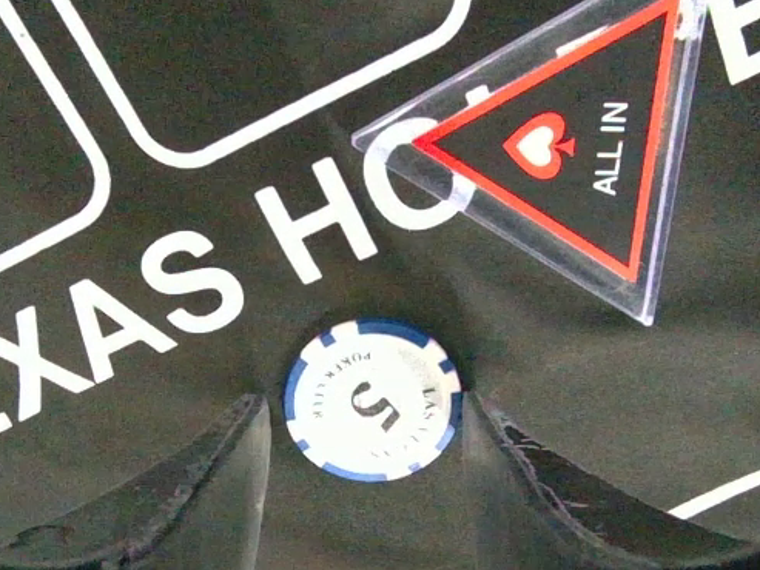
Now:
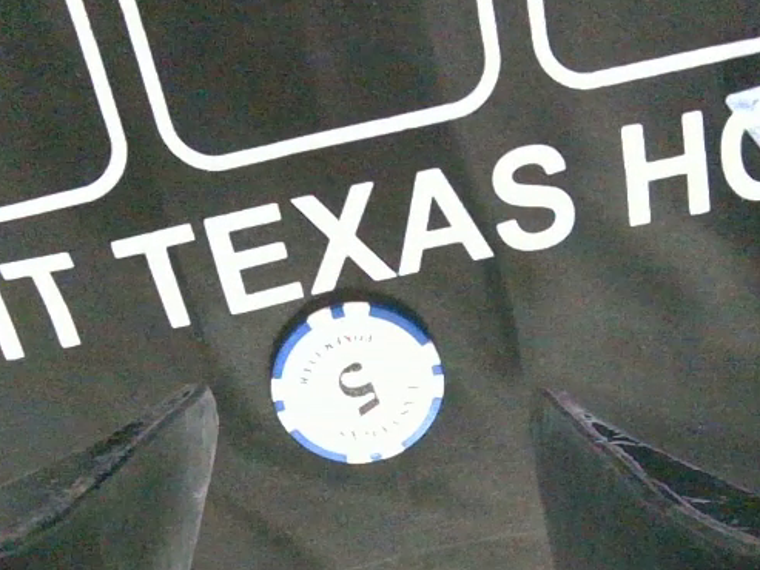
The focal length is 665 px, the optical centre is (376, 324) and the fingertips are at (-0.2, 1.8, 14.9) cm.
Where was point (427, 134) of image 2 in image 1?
[65, 249]
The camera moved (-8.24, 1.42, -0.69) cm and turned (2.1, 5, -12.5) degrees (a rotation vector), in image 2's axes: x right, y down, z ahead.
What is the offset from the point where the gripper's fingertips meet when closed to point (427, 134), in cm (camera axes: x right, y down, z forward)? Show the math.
Same point in image 1: (65, 249)
Lens distortion: small
With the camera's turn undone = (65, 249) rotated by (-2.1, -5, 12.5) degrees = (16, 196)
Shift in x = 16 - 427 = -411 px
Pixels from centre = 16 - 376 = -360 px
Depth = (focal length · move right - pixels from centre · move ahead) / shift = (665 · (-8.24) - (-360) · (-0.69)) / (-411) = (-5479.6 - 248.4) / (-411) = -5728 / (-411) = 13.9 cm
Right of the camera = (x - centre x) · depth / focal length = (427 - 376) · 13.9 / 665 = 1.1 cm
Down from the camera = (y - centre y) · depth / focal length = (134 - 324) · 13.9 / 665 = -4.0 cm
From the fingertips = (right, down, depth) - fingertips = (1.1, -4.0, 13.9) - (-0.2, 1.8, 14.9) = (1.3, -5.8, -1.0) cm
Between the fingers? no
